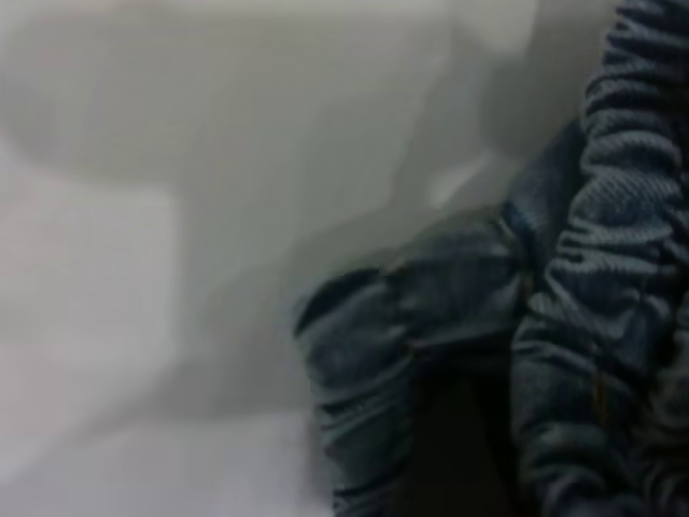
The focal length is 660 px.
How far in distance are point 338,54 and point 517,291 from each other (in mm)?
52

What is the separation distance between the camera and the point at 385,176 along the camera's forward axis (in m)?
0.120

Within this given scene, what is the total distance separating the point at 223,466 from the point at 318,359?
1.07 inches

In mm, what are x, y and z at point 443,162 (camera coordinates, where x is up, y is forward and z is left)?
(20, 123, -17)

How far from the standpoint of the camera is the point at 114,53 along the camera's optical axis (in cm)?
10.6

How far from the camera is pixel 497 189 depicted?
0.126 metres

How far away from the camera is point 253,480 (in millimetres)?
119

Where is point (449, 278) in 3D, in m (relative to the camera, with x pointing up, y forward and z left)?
(-0.002, 0.113, -0.017)

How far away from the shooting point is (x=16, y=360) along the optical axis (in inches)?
4.21

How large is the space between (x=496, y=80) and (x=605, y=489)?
74 millimetres

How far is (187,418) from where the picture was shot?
115mm

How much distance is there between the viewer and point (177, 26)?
0.356ft

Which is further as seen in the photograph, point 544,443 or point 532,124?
point 532,124

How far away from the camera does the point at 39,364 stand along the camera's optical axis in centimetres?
10.8

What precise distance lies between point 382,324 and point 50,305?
54mm

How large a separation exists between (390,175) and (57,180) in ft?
0.183

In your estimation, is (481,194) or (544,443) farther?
(481,194)

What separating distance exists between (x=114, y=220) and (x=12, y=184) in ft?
0.052

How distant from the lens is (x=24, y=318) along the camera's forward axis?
0.107m

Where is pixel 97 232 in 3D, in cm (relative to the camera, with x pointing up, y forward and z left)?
(0.6, 10.8, 4.1)
